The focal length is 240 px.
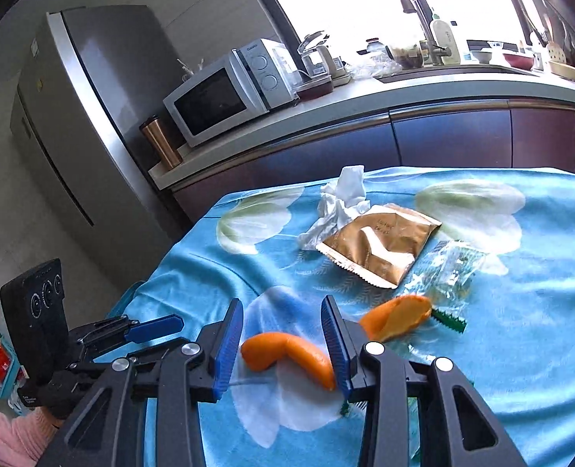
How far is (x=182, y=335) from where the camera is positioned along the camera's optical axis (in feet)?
0.76

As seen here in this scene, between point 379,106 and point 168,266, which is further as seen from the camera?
point 379,106

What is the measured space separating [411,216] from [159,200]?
2.618 feet

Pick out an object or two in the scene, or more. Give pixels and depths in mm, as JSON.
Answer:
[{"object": "white tissue", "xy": [342, 202], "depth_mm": 262}]

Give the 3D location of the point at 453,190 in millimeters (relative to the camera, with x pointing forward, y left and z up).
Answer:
(215, -182, 49)

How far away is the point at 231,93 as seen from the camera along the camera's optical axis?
2.164ft

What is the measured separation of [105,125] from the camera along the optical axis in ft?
1.84

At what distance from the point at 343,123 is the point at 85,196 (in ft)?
3.35

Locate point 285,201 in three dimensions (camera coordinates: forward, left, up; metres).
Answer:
(0.357, 0.002, 0.048)

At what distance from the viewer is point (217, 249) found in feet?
1.12

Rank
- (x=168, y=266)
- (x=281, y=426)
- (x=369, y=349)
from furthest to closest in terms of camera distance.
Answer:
(x=168, y=266) > (x=281, y=426) > (x=369, y=349)

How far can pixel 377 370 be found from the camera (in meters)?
0.07

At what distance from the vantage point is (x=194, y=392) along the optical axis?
0.197ft

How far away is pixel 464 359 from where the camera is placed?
109mm

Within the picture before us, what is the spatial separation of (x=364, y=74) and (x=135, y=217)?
39.51 inches

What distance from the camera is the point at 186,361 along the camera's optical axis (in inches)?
2.61

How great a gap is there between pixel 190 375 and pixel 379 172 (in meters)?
0.31

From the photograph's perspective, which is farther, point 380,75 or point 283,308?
point 380,75
